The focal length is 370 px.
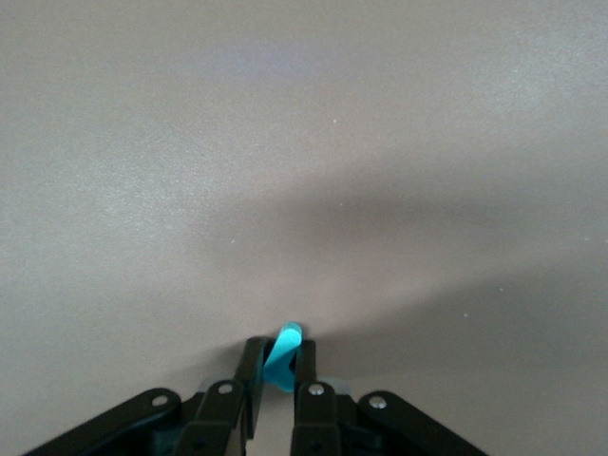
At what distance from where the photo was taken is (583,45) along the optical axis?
5.72 inches

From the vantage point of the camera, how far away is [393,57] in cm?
14.7

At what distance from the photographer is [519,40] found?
14.5cm

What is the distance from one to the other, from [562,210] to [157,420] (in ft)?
0.551

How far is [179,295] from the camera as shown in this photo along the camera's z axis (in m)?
0.157

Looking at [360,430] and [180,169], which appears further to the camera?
[180,169]

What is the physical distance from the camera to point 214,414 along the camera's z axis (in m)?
0.105

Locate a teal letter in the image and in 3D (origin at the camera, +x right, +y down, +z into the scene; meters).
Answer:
(283,359), at (-0.009, 0.054, 0.151)

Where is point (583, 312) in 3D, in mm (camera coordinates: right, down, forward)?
(118, 35, 155)

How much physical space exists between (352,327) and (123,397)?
10.6 cm

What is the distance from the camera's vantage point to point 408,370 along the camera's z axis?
0.520 ft

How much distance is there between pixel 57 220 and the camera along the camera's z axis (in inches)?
6.12

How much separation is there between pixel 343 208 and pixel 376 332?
5.5 centimetres

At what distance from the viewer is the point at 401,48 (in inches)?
5.77

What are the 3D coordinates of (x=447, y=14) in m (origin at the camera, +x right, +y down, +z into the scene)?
(0.056, -0.086, 0.145)

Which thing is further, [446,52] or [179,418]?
[446,52]

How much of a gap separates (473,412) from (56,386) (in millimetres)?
185
